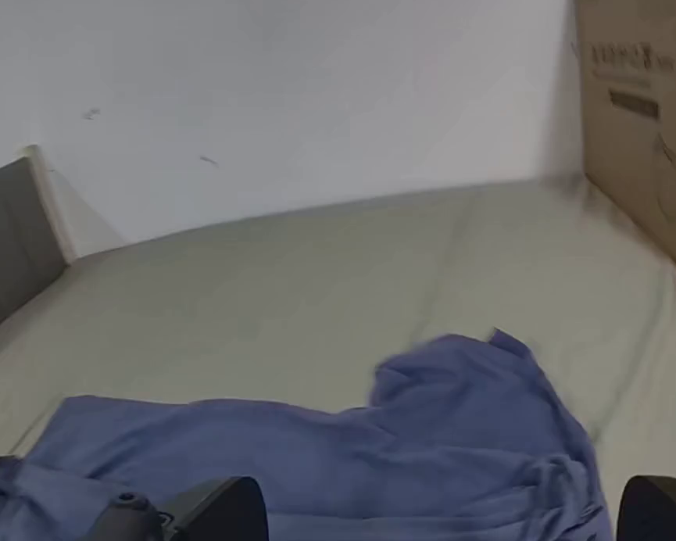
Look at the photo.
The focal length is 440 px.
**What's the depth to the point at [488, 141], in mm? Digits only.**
969

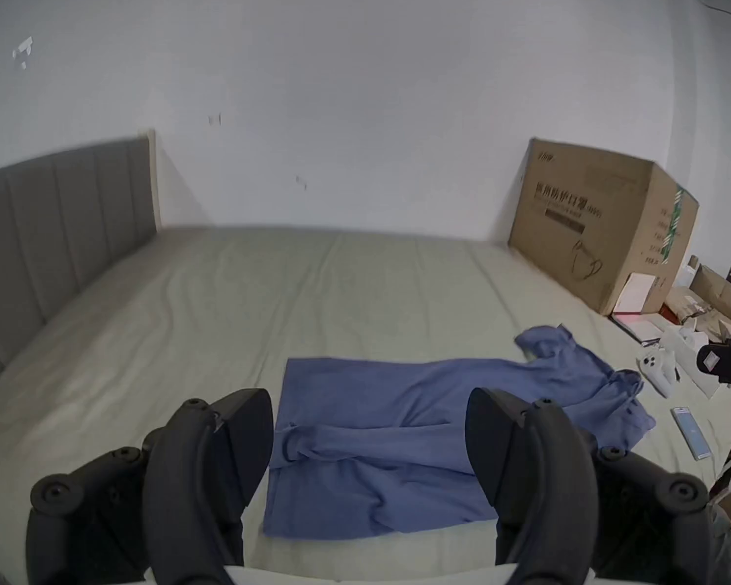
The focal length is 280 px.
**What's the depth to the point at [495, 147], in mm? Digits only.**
945

